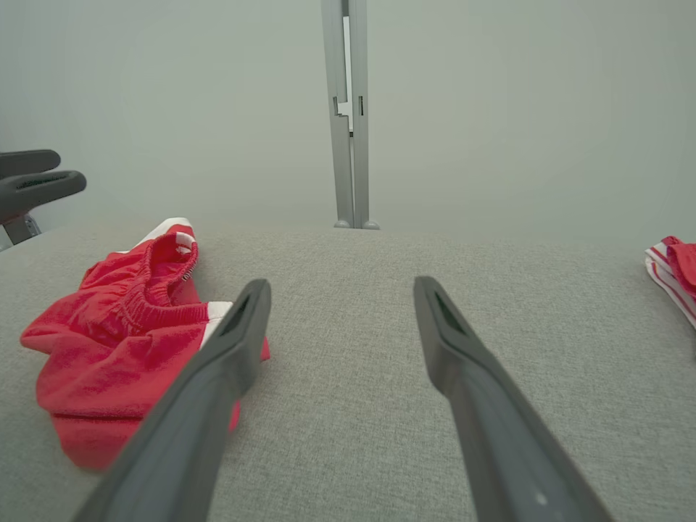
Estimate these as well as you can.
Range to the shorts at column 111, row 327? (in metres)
0.232
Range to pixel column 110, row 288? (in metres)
0.267
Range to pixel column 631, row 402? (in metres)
0.229
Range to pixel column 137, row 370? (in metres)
0.204
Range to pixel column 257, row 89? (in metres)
0.730
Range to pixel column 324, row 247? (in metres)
0.430
